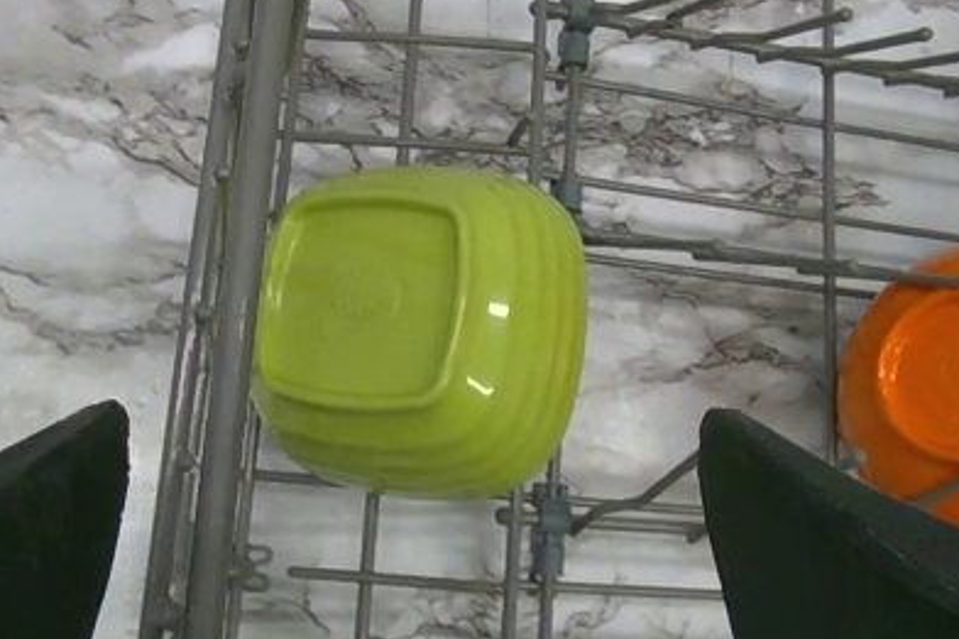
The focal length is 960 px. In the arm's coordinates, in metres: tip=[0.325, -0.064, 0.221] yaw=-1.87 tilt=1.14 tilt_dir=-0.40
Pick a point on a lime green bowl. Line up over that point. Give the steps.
Lime green bowl: pixel (424, 314)
Going straight down, the gripper lands at: (312, 501)
Error right in the picture ≈ 0.020 m
Error up in the picture ≈ 0.044 m
Picture right, in the arm's axes = (cos(yaw), sin(yaw)) = (cos(-1.87), sin(-1.87)) = (-0.295, -0.956)
Picture up, in the arm's axes = (-sin(yaw), cos(yaw)) = (0.956, -0.295)
Move = error right · picture right + error up · picture up = 0.020 · (-0.295, -0.956) + 0.044 · (0.956, -0.295) = (0.036, -0.032) m
Goal = tip + move = (0.325, -0.064) + (0.036, -0.032) = (0.361, -0.096) m
Length of the move = √(0.036² + (-0.032)²) = 0.048 m
Lined up to begin with (within 0.02 m)? 0.048 ≥ 0.02, so no
